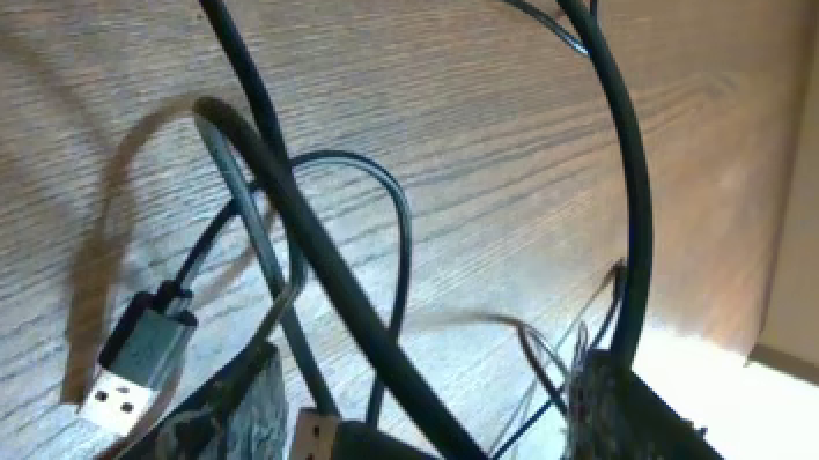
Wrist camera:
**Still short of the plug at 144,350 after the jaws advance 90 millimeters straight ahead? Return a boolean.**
false

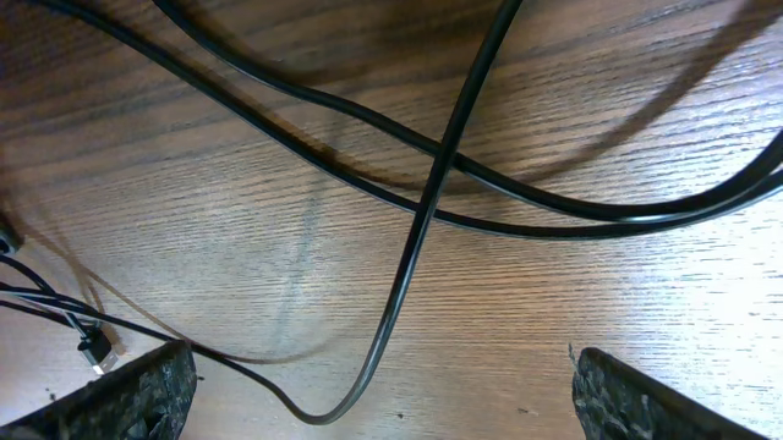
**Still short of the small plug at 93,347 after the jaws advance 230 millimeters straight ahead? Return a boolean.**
false

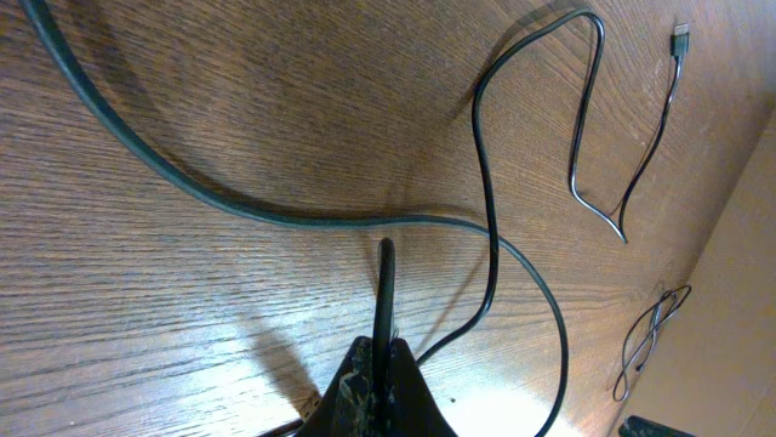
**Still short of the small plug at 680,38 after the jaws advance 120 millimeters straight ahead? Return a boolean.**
true

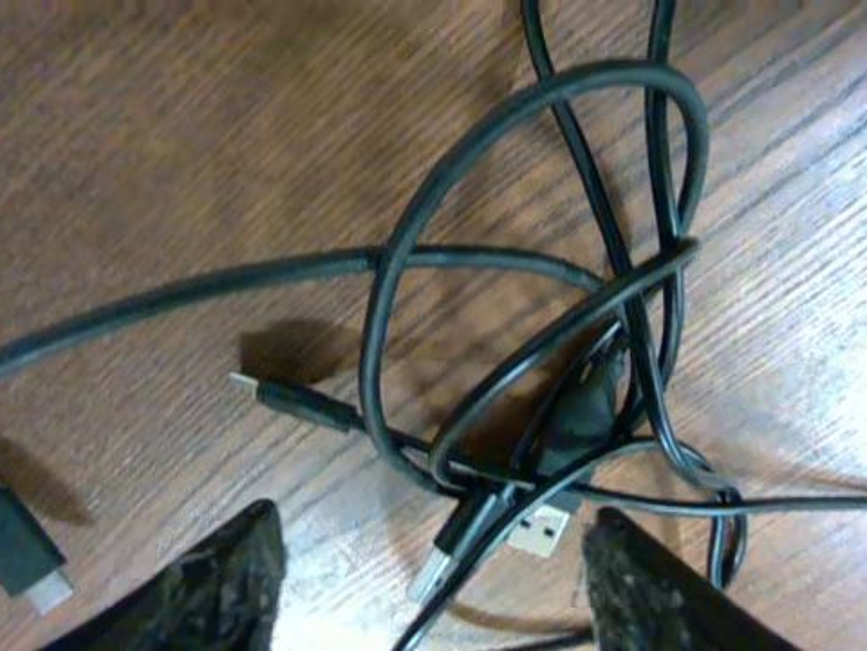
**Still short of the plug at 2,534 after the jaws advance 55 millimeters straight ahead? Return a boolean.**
false

